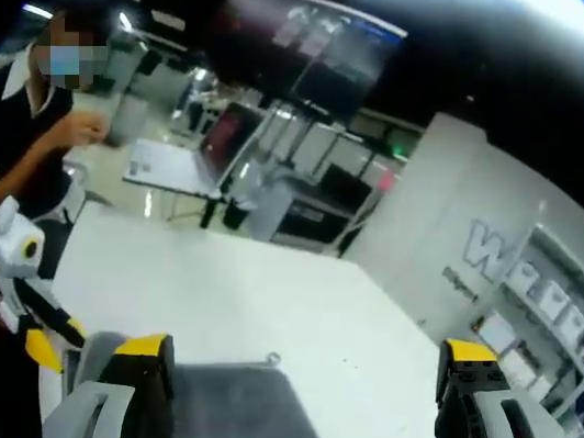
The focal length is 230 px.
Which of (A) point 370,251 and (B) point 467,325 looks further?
(A) point 370,251

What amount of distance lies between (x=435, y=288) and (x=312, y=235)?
1554 mm

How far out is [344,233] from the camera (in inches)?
112.23

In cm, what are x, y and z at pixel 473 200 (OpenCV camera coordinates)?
(202.0, -24.9, 201.8)

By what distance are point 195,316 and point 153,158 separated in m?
0.465

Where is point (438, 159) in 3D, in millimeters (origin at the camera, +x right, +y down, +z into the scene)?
(1733, -739, 2319)

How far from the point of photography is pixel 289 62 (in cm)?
51.2

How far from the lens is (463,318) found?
70.70 inches

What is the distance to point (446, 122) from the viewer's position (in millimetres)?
2289

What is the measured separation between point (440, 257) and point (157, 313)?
8.681 ft

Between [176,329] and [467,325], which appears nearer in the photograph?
[176,329]

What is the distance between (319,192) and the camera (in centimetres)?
279.5

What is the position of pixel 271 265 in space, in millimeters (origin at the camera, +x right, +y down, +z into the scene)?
(-62, 140, 695)

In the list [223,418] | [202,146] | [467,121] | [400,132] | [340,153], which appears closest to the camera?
[223,418]

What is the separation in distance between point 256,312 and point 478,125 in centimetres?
304.9

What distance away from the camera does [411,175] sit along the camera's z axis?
251.6cm

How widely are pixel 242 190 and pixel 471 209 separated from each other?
2.694m

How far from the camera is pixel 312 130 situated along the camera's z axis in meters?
4.756

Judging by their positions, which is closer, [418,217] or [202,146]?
[202,146]

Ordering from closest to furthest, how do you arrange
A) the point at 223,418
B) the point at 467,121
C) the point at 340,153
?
the point at 223,418
the point at 467,121
the point at 340,153

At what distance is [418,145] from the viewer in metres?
2.499

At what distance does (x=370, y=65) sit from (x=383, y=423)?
81.9cm

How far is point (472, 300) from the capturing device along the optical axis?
1796mm
